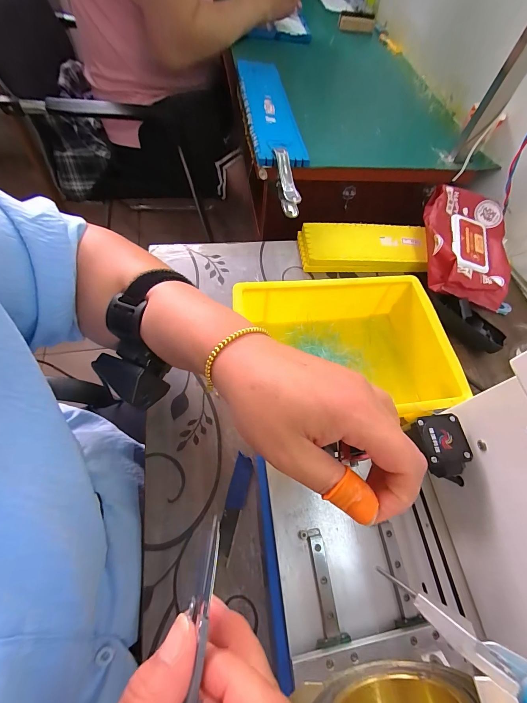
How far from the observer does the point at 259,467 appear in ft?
1.045

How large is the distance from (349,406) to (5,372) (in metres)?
0.209

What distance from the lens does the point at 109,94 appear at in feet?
2.720

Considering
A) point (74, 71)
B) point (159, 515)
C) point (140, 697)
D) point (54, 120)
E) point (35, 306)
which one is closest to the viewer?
point (140, 697)

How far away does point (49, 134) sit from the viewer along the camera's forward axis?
0.861m

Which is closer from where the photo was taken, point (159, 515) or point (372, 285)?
point (159, 515)

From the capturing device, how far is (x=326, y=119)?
43.79 inches

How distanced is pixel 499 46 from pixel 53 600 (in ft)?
4.137

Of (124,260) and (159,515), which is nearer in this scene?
(124,260)

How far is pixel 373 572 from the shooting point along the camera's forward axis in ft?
0.881

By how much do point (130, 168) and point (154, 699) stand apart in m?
1.160

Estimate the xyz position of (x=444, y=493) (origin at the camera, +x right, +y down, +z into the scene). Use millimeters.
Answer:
(180, 142, 282)

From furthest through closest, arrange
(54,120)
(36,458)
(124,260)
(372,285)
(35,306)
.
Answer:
(54,120)
(372,285)
(124,260)
(35,306)
(36,458)

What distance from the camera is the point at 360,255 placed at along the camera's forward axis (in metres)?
0.465

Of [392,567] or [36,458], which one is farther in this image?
[392,567]

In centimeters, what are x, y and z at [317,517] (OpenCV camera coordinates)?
(5.5, 16.6, 28.8)

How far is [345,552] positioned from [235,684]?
193mm

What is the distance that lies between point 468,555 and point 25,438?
1.194 ft

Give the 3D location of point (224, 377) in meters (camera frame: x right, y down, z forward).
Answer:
(-0.022, 0.016, 0.178)

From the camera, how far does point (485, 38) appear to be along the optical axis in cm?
72.0

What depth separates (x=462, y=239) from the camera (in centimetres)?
44.1

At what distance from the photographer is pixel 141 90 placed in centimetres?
85.7

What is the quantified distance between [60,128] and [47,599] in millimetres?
1125
